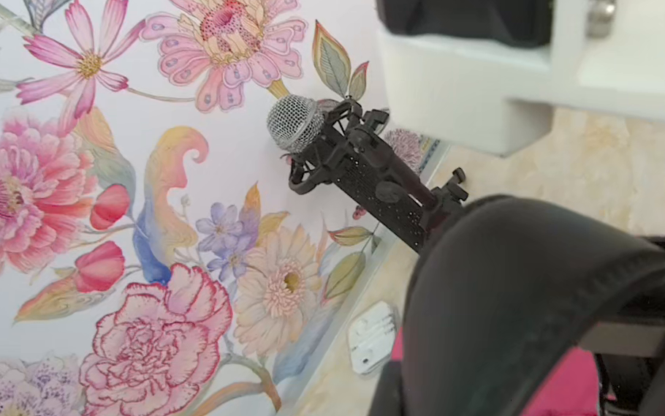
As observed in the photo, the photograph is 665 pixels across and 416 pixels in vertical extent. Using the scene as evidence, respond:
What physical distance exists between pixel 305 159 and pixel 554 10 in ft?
1.313

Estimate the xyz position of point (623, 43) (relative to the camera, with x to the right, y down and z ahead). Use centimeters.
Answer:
(4.1, -2.1, 6.1)

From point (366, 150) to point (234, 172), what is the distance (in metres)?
0.183

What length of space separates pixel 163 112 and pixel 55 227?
0.396 ft

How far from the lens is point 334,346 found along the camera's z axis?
59.2 centimetres

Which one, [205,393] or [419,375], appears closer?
[419,375]

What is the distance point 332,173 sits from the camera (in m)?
0.440

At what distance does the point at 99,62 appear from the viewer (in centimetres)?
44.9

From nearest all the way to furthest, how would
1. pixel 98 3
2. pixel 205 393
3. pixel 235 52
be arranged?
pixel 98 3, pixel 235 52, pixel 205 393

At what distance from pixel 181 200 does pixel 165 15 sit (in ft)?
0.537

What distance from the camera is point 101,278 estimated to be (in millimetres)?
504

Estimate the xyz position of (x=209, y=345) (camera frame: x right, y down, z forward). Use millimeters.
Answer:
(-119, 126, 573)

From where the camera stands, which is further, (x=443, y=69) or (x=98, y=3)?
(x=98, y=3)

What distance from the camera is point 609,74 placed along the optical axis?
5.9 centimetres

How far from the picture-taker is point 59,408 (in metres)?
0.522

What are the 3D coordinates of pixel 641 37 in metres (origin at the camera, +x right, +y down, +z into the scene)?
(0.044, -0.022, 0.061)

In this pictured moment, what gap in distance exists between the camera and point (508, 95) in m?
0.068

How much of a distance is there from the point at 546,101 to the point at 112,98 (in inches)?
18.13

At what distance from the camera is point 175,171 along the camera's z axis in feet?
1.655

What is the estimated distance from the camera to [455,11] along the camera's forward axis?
0.215ft

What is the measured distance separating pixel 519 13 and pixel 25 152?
0.471 meters

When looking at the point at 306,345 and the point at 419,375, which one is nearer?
the point at 419,375

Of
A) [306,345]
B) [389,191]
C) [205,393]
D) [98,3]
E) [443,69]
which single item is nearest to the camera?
[443,69]
